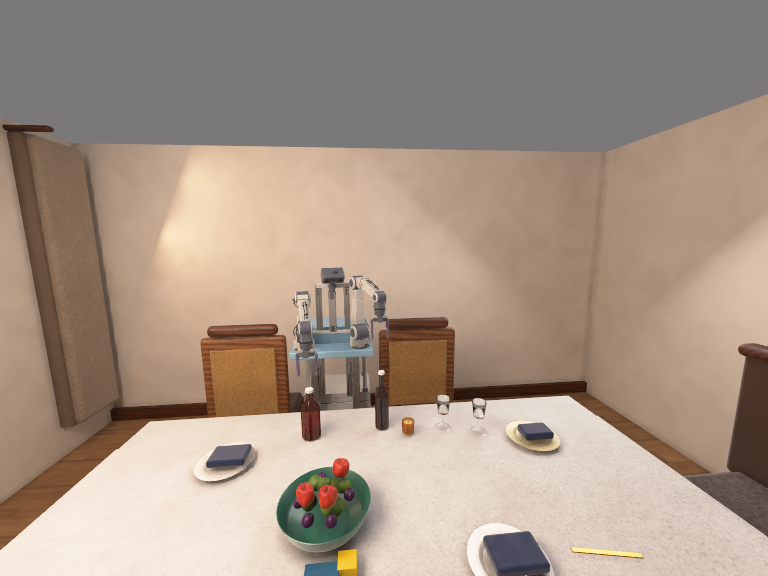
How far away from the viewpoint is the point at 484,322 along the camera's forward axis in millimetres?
3419

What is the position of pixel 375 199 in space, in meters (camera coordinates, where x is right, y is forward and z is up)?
(-0.086, 3.108, 0.898)

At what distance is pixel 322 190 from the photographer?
3.046m

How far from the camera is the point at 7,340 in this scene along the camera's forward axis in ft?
7.262

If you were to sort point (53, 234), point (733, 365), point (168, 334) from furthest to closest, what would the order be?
point (168, 334), point (53, 234), point (733, 365)

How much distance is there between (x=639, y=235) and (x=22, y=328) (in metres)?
5.244

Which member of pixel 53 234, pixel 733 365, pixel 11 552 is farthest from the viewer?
pixel 53 234

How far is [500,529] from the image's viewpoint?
108.8cm

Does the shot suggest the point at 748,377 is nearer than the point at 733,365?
Yes

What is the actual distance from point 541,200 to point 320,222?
7.709ft

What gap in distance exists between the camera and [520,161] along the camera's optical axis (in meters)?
3.193

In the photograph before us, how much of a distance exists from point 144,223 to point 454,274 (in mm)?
3114

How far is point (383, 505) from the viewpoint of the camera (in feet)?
3.974

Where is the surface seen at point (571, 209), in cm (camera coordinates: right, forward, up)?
(203.5, 332.3, 85.2)

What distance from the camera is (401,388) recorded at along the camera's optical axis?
87.39 inches

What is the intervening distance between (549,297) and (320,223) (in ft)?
8.670

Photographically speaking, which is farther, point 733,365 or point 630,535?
point 733,365

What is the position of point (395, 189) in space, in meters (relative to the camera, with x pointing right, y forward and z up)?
(0.117, 3.112, 1.001)

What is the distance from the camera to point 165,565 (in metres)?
0.994

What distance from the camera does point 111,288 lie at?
299.1 cm

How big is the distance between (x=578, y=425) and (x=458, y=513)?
97.8 centimetres

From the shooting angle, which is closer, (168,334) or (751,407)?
(751,407)

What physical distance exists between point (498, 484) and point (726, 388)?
2227 mm
